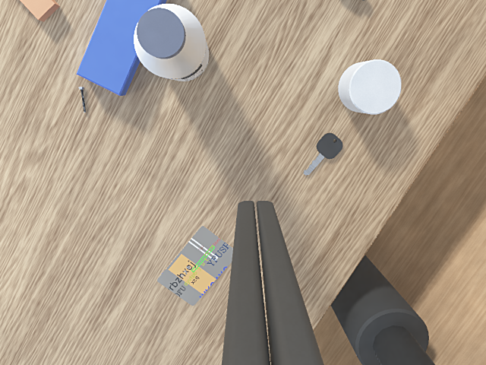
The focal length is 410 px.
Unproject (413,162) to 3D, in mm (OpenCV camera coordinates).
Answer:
(192, -22, 456)

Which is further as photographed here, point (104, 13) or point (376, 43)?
point (376, 43)

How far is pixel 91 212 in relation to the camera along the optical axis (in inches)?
17.62

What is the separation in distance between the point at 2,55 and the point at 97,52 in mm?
104

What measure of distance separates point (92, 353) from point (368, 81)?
1.435 feet

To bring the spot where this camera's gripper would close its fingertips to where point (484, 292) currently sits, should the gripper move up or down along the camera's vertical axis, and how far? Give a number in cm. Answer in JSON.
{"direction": "down", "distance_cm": 12.7}

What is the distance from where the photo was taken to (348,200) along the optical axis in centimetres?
46.1

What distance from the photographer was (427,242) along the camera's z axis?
2.122 ft

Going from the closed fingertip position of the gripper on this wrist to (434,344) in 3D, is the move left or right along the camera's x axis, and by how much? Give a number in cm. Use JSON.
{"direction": "right", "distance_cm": 24.5}

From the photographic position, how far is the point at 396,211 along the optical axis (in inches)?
30.48

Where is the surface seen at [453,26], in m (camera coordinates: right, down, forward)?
(0.220, -0.163, 0.425)

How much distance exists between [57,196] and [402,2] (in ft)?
1.365

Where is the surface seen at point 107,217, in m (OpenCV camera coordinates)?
(-0.150, 0.039, 0.450)

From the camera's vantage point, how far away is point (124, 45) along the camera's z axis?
1.271ft

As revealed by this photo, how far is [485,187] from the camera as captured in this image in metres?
0.591

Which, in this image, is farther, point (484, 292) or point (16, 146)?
point (484, 292)

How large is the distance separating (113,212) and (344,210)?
0.851ft

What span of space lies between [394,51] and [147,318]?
0.408 meters

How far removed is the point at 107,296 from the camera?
471mm

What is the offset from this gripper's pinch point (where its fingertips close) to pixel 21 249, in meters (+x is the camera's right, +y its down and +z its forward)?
(-0.253, 0.065, 0.276)

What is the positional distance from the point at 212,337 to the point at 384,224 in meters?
0.244

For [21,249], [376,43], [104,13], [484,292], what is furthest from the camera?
[484,292]

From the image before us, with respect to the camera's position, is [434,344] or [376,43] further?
[434,344]

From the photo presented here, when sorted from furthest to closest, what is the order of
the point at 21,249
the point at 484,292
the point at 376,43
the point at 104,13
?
the point at 484,292 → the point at 21,249 → the point at 376,43 → the point at 104,13

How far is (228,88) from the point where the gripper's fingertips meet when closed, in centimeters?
27.3

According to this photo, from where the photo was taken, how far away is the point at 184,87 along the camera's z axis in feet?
1.390

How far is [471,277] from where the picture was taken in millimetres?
532
